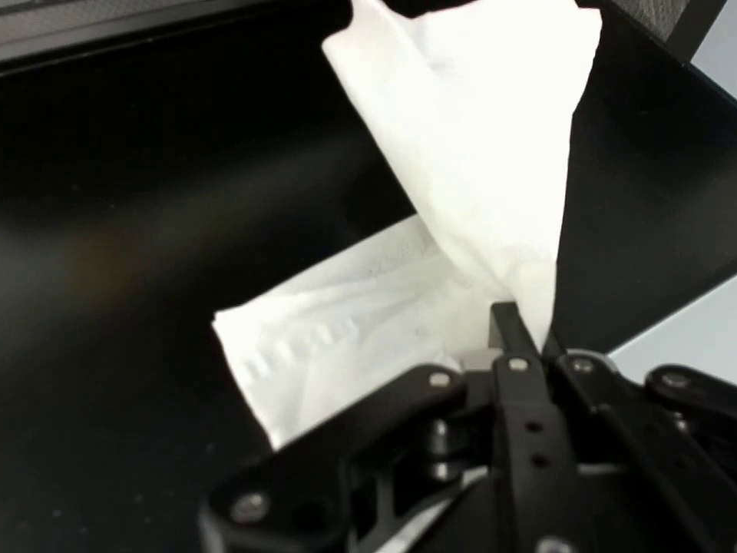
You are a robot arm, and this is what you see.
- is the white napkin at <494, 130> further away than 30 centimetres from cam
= No.
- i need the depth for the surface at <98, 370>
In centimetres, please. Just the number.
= 17.0
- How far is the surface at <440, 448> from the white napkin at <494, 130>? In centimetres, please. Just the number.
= 10.1
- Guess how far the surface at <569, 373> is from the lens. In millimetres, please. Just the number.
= 121
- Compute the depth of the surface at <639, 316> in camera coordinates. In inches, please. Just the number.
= 7.5
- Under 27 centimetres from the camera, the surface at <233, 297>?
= Yes.
